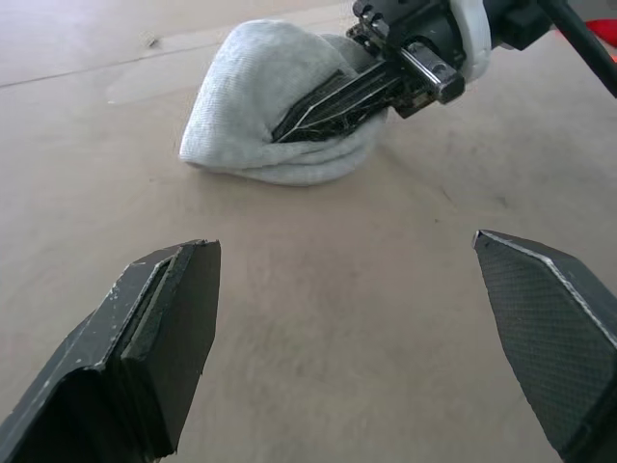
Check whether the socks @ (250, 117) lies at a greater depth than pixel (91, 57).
No
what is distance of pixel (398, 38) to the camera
17.6 cm
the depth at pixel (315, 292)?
17.1 cm
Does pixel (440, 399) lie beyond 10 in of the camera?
No
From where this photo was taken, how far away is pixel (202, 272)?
8.5 cm
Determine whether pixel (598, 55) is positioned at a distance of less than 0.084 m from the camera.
No
